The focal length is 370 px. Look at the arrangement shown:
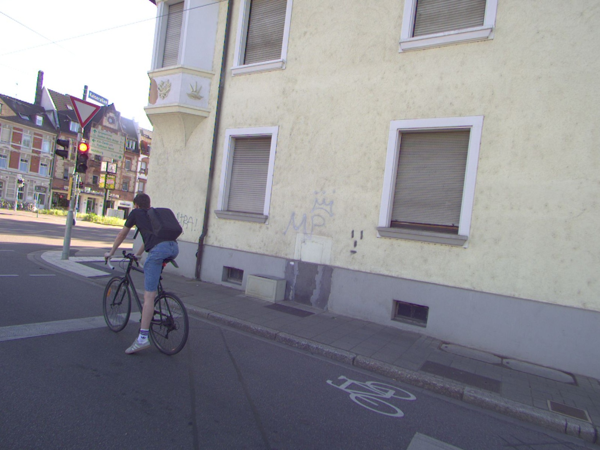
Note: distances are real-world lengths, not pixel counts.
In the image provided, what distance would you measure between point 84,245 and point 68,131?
166 ft

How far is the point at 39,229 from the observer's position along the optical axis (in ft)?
60.7

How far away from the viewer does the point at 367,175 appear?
7085 millimetres

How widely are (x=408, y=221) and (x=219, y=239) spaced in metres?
4.40

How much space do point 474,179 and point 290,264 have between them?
12.3 feet

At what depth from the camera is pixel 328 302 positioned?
7162 millimetres

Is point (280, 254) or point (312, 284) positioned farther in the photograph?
point (280, 254)

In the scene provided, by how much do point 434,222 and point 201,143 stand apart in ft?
19.3

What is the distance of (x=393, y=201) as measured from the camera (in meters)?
6.93

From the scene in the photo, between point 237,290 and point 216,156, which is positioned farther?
point 216,156

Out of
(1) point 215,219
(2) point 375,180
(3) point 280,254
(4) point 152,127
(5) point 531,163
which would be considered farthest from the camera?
(4) point 152,127

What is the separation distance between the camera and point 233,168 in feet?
29.3

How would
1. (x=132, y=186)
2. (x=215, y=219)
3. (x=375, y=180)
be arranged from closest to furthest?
(x=375, y=180), (x=215, y=219), (x=132, y=186)

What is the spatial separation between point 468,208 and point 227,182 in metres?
5.30

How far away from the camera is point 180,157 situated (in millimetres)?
9664

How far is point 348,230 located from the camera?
7191 millimetres

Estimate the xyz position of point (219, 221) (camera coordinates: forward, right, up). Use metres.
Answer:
(8.85, -1.93, 0.08)

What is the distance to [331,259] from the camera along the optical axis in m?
7.32

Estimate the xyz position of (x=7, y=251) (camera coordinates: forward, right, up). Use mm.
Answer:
(10270, -8307, -726)

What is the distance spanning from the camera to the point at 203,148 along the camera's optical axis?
9257 mm

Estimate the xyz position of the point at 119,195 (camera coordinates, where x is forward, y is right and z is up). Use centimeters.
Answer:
(6326, -3115, 483)

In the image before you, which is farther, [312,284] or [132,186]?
[132,186]

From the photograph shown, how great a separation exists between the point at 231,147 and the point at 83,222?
2675cm
